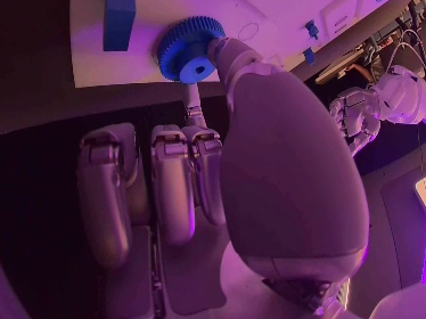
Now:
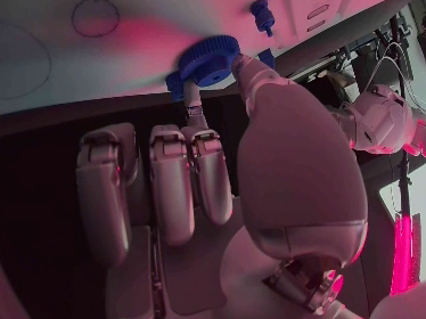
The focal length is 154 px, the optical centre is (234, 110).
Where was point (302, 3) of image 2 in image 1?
[331, 18]
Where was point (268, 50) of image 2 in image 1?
[309, 47]
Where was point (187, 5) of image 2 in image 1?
[281, 26]
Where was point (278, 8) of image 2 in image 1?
[318, 22]
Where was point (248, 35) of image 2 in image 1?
[300, 40]
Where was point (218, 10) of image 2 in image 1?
[291, 28]
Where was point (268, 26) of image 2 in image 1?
[315, 34]
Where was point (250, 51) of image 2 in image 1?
[299, 50]
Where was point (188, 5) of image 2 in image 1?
[281, 26]
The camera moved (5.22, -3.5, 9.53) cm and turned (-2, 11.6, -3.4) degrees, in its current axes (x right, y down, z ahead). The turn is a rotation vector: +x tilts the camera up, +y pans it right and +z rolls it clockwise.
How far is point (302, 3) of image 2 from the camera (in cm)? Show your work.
Match in image 1: (331, 18)
Lens distortion: too large to triangulate
Depth: about 11.4 cm
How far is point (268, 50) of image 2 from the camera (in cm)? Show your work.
Match in image 1: (309, 47)
Lens distortion: too large to triangulate
Depth: about 21.3 cm
